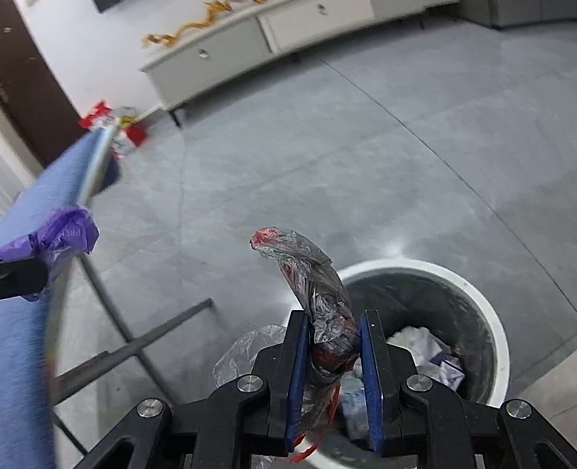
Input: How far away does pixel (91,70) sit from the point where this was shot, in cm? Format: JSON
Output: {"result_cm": 155.4}
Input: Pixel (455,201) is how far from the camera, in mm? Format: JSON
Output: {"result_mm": 678}
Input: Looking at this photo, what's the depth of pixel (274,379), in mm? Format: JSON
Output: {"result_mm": 80}
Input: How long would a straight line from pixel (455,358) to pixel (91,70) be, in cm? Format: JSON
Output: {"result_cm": 220.4}
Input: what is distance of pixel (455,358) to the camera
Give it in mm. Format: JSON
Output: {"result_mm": 329}
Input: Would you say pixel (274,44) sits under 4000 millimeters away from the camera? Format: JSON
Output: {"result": true}
